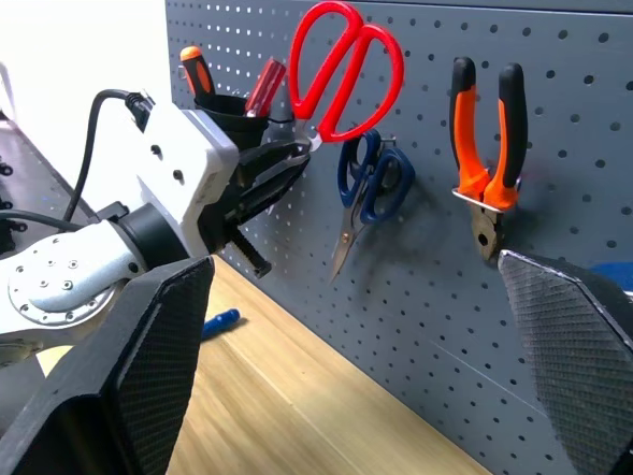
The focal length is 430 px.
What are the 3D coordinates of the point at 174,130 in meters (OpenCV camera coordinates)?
(-0.074, -0.056, 0.220)

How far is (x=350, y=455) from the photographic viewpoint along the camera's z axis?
15.76 inches

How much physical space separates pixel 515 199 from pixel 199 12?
0.500 m

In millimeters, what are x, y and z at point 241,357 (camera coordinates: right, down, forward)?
(-91, 145, 509)

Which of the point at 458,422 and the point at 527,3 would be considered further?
the point at 458,422

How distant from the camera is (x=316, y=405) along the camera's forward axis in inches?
17.70

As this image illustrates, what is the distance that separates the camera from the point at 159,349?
7.2 cm

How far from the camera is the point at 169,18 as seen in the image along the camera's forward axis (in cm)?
62.8

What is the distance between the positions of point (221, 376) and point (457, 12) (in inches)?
16.71

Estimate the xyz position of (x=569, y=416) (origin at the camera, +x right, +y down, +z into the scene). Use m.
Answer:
(0.048, 0.034, 0.078)

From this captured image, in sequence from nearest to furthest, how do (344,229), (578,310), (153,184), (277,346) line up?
(578,310) < (153,184) < (344,229) < (277,346)

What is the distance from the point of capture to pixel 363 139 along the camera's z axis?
1.327 feet

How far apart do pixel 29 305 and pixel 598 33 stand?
0.357 metres

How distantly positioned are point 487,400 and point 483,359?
41mm

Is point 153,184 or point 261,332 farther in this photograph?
point 261,332

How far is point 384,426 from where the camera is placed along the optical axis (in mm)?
429

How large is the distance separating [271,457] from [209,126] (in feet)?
1.047

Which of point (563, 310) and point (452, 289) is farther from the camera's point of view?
point (452, 289)

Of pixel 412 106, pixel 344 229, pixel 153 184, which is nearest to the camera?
pixel 153 184

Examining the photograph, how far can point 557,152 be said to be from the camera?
270mm

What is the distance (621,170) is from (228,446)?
39.4cm

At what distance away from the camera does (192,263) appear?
0.093m

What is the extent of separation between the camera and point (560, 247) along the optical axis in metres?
0.282
